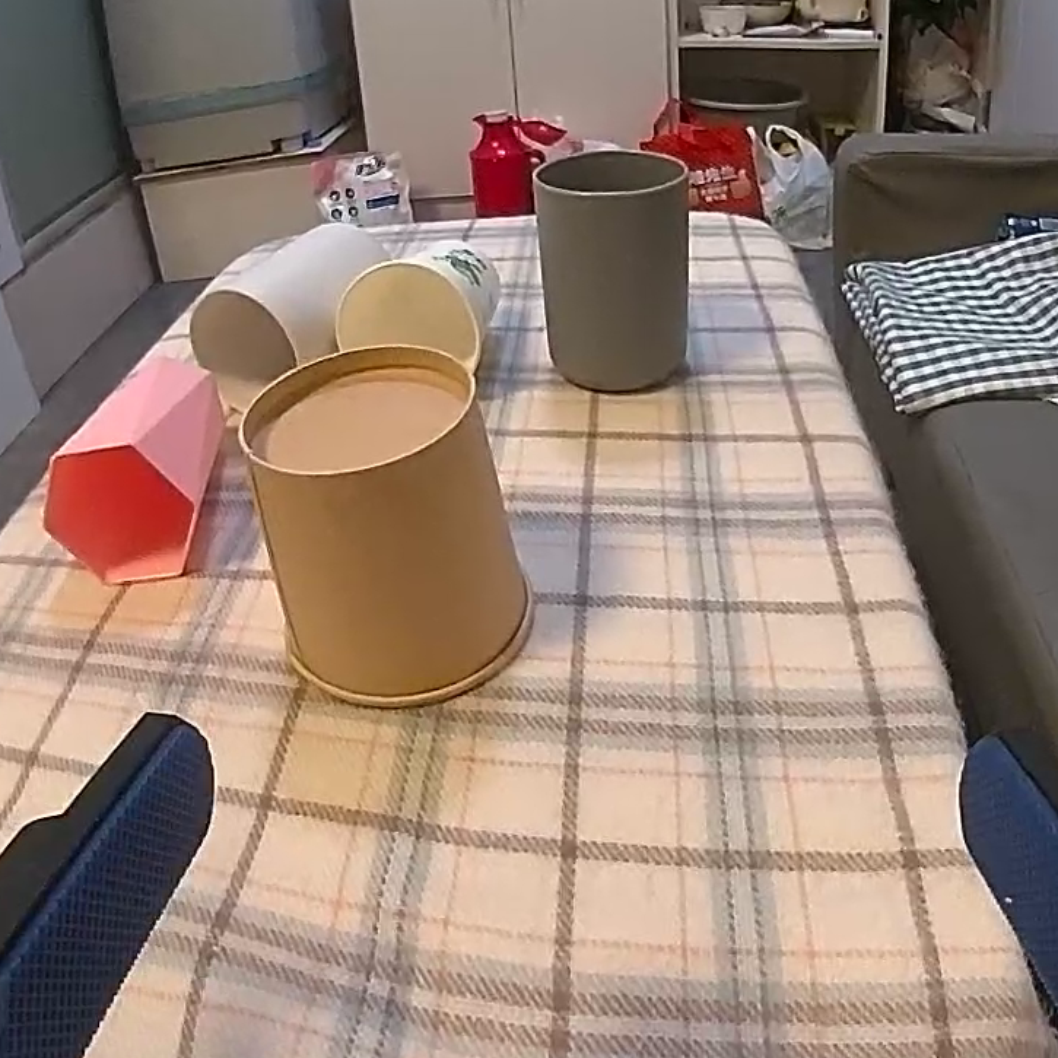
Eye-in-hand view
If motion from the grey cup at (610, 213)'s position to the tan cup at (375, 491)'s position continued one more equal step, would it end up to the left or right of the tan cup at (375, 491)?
left
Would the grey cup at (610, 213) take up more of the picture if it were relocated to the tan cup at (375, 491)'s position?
yes
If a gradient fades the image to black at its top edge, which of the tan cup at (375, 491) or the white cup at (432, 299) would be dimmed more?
the white cup
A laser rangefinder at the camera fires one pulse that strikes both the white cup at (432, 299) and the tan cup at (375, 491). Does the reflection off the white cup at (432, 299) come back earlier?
no
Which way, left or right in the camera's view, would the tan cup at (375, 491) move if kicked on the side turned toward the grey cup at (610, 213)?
left
